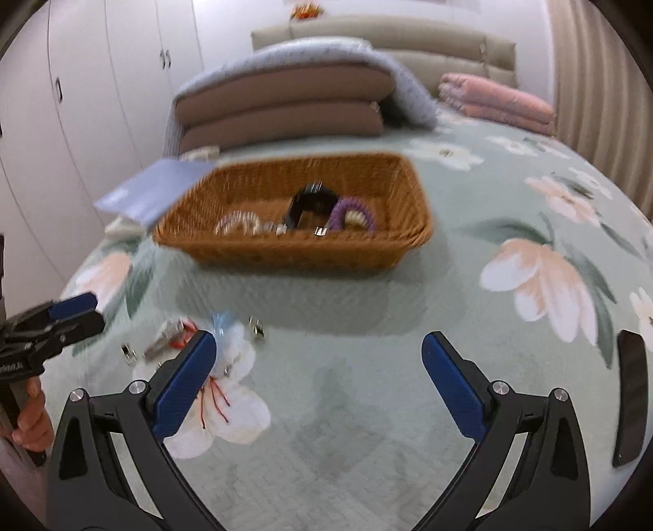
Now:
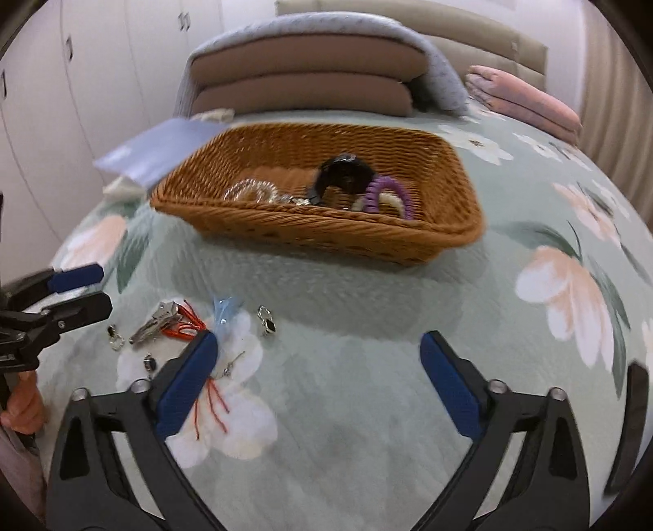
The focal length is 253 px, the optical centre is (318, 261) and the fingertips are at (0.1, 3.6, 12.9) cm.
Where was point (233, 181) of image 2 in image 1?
[222, 215]
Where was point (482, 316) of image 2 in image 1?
[446, 308]
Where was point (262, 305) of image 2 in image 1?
[252, 315]
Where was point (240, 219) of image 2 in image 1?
[229, 247]
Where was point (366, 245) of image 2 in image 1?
[336, 258]
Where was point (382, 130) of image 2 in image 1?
[348, 157]
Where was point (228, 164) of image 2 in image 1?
[217, 201]
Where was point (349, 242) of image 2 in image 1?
[322, 257]
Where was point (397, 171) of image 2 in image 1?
[366, 191]
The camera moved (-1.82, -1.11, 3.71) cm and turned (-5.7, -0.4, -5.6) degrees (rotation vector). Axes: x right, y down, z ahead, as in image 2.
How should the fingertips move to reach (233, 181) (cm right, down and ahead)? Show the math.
In image 1: (222, 215)
Lens distortion: small
Without the rotation = (222, 215) rotated by (5.7, 0.4, 5.6) degrees = (228, 179)
Shift in x = 228 - 233 = -5 px, too small to triangulate
Depth: about 29.9 cm
Right of the camera: about -10.8 cm
Down from the camera: about -10.3 cm
From the fingertips = (right, down, depth) - fingertips = (-10.8, -10.3, 29.9) - (0.1, 3.6, 12.9) = (-10.9, -13.9, 17.0) cm
Between the fingers? no
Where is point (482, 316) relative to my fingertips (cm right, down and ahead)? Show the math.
In image 1: (446, 308)
Lens distortion: too large to triangulate
Depth: about 16.7 cm
Right of the camera: about 13.1 cm
Down from the camera: about 4.3 cm
From the fingertips = (right, down, depth) - fingertips = (13.1, 4.3, 16.7) - (0.1, 3.6, 12.9) = (13.0, 0.7, 3.8) cm
Between the fingers? no
